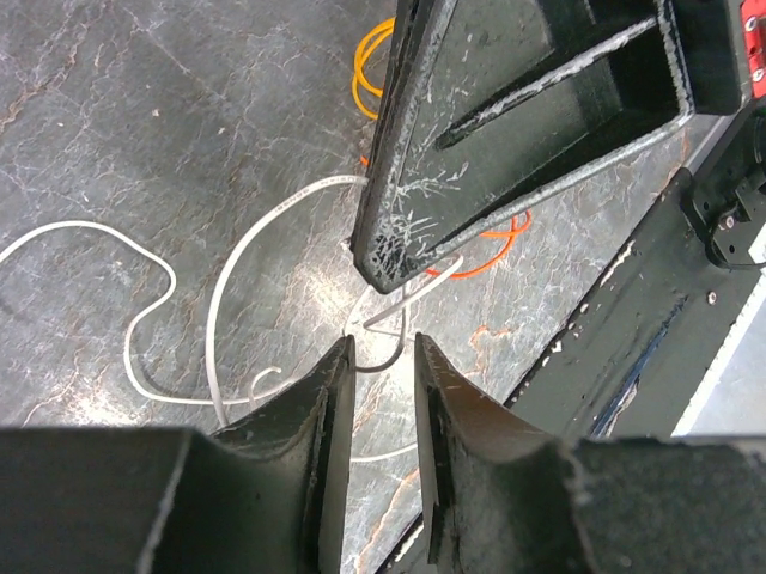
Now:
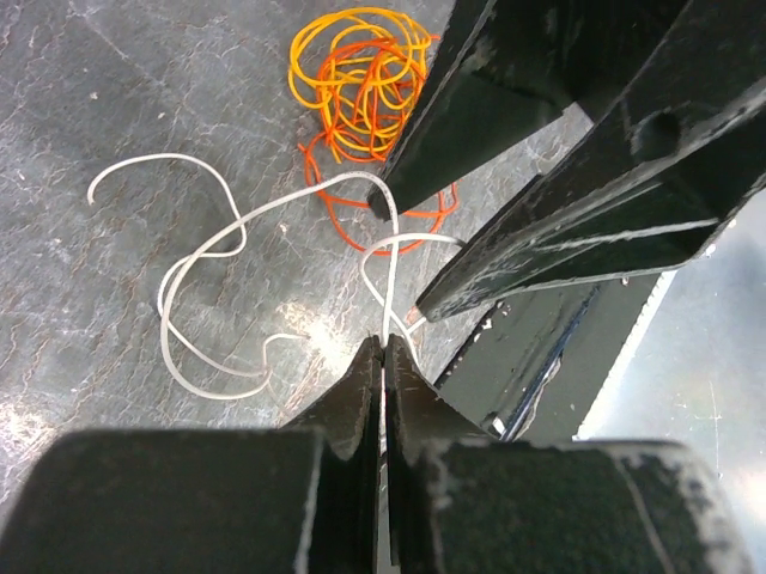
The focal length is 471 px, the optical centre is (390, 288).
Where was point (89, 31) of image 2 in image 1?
[152, 46]
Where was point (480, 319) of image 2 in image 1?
[549, 342]
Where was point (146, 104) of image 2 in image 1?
[207, 119]
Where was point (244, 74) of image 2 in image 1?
[306, 84]
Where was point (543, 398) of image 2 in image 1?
[617, 428]
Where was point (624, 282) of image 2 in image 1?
[710, 301]
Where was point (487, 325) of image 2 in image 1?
[557, 348]
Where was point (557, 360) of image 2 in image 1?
[632, 386]
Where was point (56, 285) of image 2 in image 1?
[117, 308]
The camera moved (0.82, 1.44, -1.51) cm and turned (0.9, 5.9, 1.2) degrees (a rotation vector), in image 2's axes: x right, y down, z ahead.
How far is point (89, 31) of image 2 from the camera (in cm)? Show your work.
Same point in image 1: (152, 46)
Lens distortion: small
With the camera's turn undone = (152, 46) rotated by (-0.9, -5.9, -1.2) degrees = (84, 47)
Disparity in y = 47 - 31 = 16 px
Pixels from centre = 47 - 288 = -241 px
Depth = (focal length * move down - pixels from centre * move ahead) / disparity = (471 * 1.44 - (-241) * (-1.51)) / 16 = (678.24 - 363.91) / 16 = 314.33 / 16 = 19.6 cm
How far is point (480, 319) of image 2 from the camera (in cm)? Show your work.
Same point in image 1: (549, 342)
Lens distortion: small
With the camera's turn undone = (549, 342) rotated by (-0.9, -5.9, -1.2) degrees = (498, 345)
Disparity in y = 345 - 319 = 26 px
Pixels from centre = 345 - 288 = 57 px
Depth = (focal length * move down - pixels from centre * move ahead) / disparity = (471 * 1.44 - 57 * (-1.51)) / 26 = (678.24 - (-86.07)) / 26 = 764.31 / 26 = 29.4 cm
